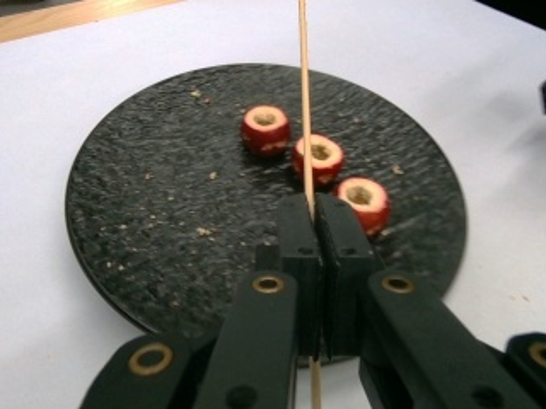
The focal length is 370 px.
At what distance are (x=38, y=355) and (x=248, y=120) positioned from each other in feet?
0.505

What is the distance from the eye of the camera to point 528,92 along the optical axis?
0.321 meters

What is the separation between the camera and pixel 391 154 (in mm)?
229

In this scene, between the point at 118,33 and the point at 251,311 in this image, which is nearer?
the point at 251,311

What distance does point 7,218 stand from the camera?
193mm

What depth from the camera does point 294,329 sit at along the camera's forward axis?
6.0 centimetres

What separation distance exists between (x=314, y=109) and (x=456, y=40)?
0.222 meters

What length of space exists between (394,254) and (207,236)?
3.69 inches

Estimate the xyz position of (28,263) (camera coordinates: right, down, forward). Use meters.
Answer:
(-0.119, 0.029, 0.179)

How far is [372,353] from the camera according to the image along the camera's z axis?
7.2 centimetres

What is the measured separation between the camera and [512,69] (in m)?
0.344

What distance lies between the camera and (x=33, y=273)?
176 millimetres

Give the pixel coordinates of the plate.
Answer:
(140, 212)

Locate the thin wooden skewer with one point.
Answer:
(304, 103)

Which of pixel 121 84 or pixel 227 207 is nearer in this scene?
pixel 227 207

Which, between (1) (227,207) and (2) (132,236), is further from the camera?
(1) (227,207)

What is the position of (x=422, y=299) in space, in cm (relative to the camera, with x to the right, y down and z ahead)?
(2.7, 1.7, 6.6)

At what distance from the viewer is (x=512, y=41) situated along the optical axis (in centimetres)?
37.9

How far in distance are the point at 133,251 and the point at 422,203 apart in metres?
0.151
